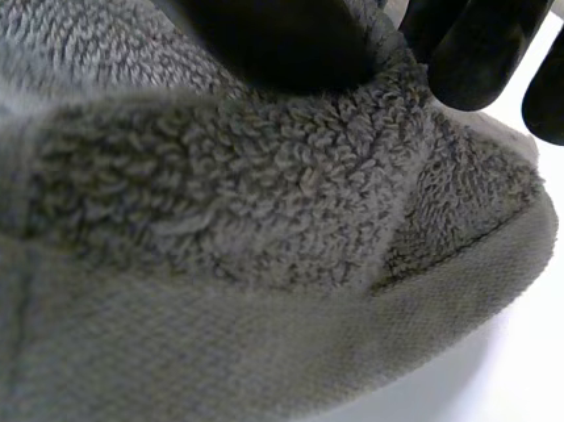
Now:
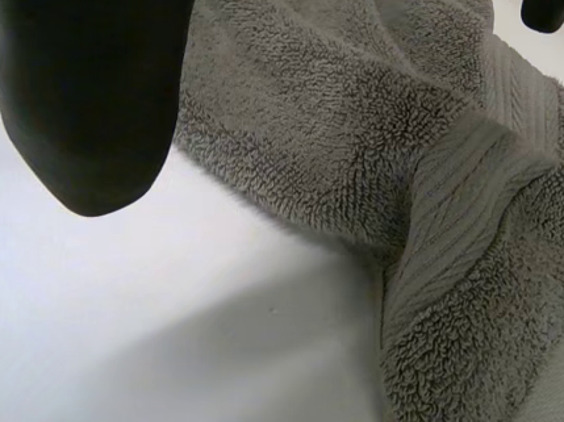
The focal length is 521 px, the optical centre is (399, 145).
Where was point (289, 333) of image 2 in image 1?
out of view
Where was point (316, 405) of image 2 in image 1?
out of view
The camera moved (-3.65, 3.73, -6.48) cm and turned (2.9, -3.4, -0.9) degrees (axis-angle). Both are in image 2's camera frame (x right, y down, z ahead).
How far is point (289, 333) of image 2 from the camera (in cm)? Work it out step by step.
Same point in image 1: out of view, so can't triangulate
Depth: about 16.9 cm
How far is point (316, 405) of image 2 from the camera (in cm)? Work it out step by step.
Same point in image 1: out of view, so can't triangulate
Depth: about 15.7 cm
